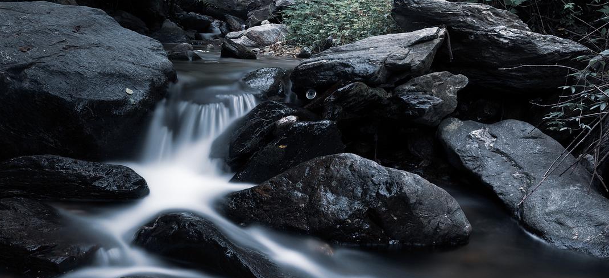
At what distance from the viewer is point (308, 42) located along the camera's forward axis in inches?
449

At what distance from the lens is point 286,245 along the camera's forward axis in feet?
14.6

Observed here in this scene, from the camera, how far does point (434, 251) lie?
15.1ft

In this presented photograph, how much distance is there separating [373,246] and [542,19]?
4.63 m

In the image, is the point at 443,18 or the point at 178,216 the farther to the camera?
the point at 443,18

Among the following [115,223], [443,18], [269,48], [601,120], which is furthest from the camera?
[269,48]

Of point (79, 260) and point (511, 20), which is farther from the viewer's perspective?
point (511, 20)

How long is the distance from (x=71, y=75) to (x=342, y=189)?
114 inches

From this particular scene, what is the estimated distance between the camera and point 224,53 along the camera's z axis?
1083cm

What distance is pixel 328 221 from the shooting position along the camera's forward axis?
453cm

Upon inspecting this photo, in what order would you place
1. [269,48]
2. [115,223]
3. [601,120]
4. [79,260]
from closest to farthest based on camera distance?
[79,260], [115,223], [601,120], [269,48]

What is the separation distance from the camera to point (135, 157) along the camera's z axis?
565 centimetres

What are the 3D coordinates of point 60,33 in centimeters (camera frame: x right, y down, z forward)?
(-279, -120, 603)

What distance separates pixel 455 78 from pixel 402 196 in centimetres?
226

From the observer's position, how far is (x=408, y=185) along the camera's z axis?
459cm

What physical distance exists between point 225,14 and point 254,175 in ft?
50.3

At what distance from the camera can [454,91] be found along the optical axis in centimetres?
621

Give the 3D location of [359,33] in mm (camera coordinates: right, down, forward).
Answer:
(860, -1697, 9109)

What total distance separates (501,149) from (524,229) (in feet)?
2.95

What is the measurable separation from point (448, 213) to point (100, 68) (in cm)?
364

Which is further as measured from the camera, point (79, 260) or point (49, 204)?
point (49, 204)

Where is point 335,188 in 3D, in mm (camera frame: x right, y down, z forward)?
(237, 400, 4594)

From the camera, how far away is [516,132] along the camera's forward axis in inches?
234
